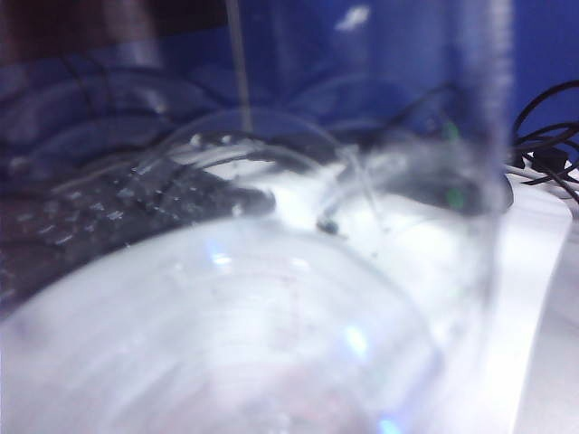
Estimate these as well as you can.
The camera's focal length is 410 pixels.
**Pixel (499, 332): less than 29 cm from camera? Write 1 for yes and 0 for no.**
1

